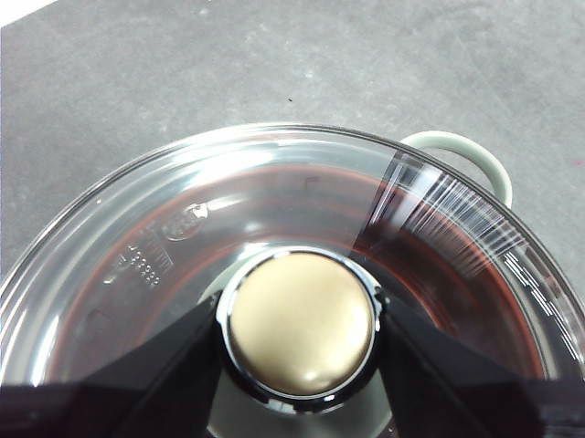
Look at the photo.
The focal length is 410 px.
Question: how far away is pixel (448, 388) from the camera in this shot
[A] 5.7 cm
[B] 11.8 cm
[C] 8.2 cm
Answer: C

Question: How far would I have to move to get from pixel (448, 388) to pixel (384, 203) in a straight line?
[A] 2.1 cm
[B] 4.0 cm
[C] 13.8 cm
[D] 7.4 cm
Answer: C

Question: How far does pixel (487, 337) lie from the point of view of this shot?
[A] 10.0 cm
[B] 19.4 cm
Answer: B

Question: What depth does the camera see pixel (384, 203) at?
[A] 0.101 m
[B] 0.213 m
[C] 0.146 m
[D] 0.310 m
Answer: B

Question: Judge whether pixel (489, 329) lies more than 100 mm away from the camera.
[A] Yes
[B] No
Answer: A

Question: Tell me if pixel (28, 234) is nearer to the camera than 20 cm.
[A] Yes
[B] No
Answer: B

